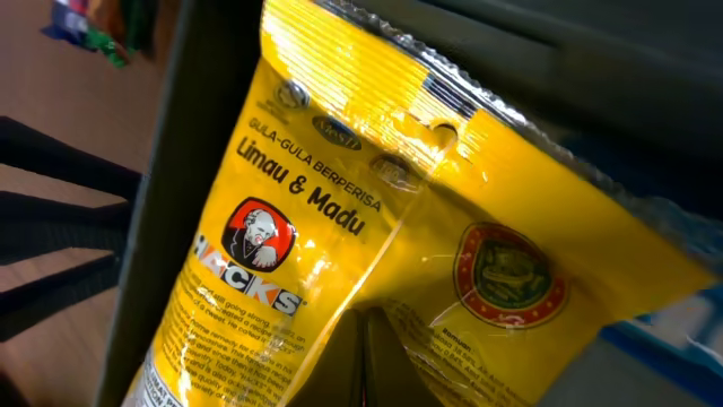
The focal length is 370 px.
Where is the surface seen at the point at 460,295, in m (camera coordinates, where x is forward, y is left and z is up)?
(0.091, -0.025, -0.023)

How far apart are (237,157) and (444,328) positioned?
0.07 m

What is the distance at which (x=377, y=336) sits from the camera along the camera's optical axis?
0.08 metres

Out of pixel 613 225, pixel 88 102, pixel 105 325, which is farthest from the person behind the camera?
pixel 105 325

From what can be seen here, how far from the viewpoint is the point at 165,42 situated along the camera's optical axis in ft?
0.65

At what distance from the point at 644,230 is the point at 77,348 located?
36.3cm

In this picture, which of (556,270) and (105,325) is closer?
(556,270)

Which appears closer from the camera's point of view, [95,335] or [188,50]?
[188,50]

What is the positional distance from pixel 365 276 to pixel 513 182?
4.2 cm

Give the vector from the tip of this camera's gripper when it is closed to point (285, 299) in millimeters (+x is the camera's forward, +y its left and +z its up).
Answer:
(4, 19, 9)

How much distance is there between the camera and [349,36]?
91mm

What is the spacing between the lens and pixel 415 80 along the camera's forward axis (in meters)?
0.09

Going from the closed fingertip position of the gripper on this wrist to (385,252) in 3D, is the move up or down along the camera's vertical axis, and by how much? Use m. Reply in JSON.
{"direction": "up", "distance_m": 0.022}

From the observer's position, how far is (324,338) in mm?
96

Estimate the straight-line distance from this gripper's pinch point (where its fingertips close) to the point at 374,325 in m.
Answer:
0.01

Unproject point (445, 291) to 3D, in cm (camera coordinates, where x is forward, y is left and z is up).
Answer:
(9.1, -2.2, -2.2)

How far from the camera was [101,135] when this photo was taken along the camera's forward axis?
0.774ft

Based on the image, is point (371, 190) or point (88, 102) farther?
point (88, 102)

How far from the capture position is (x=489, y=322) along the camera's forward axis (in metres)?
0.09

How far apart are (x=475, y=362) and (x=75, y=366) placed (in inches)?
13.10

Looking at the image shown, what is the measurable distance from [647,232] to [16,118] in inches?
15.41

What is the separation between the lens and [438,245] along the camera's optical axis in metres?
0.09

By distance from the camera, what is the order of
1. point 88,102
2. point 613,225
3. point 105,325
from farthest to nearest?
point 105,325 → point 88,102 → point 613,225

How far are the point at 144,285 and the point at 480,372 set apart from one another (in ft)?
0.33

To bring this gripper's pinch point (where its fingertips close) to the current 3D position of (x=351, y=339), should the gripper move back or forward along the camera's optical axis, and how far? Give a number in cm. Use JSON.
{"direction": "back", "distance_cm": 1.9}

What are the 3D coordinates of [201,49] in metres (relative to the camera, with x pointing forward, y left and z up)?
(0.088, 0.038, 0.037)

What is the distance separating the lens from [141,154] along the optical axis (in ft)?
0.72
